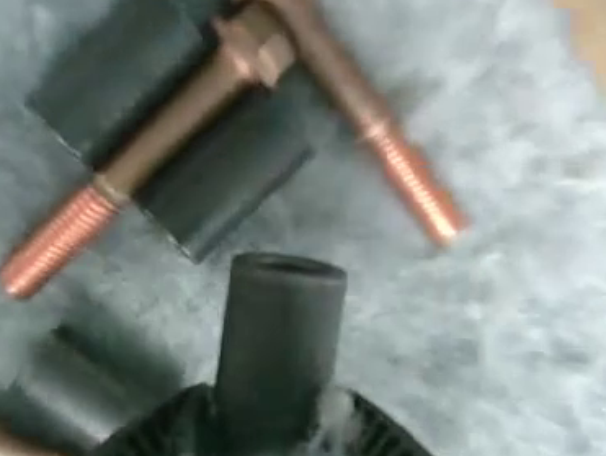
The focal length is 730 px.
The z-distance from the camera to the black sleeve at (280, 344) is 11.2 cm.
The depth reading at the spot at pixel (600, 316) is 16.5 cm.
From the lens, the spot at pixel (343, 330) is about 15.8 cm away.
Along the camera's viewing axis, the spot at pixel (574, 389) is 16.4 cm out.
